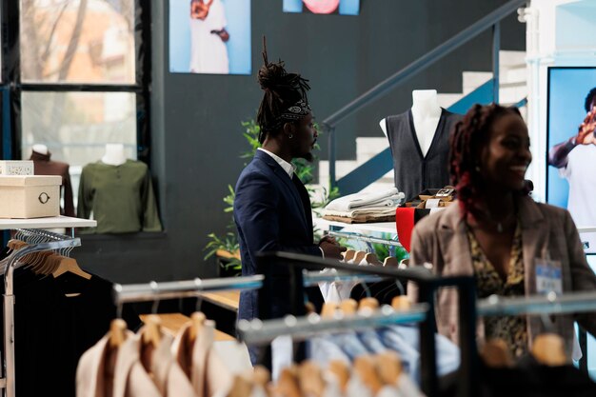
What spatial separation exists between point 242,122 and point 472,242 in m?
5.58

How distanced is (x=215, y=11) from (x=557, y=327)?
5.90 m

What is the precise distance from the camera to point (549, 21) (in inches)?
222

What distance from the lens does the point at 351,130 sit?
813 cm

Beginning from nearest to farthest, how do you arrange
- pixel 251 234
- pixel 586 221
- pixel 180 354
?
pixel 180 354 → pixel 251 234 → pixel 586 221

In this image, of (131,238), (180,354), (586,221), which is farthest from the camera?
(131,238)

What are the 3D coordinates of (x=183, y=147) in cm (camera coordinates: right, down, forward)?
(-94, -42, 759)

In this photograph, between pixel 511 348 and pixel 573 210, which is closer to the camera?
pixel 511 348

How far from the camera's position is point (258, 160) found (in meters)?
3.16

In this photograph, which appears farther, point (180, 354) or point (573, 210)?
point (573, 210)

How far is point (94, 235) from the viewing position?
7359 mm

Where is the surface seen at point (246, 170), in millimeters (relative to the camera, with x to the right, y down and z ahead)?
(-178, -95, 3176)

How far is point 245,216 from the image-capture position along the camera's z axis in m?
3.04

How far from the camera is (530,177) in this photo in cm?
543

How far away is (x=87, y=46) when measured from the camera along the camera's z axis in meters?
7.59

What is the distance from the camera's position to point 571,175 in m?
5.19

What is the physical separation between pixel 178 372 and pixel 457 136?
0.86 metres

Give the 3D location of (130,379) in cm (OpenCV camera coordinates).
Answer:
(-35, 38, 197)

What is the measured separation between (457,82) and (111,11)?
3.08 metres

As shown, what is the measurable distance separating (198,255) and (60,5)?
91.2 inches

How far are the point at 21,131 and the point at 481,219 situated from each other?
593 centimetres

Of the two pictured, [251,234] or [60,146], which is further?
[60,146]

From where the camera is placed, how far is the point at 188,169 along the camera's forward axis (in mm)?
7609
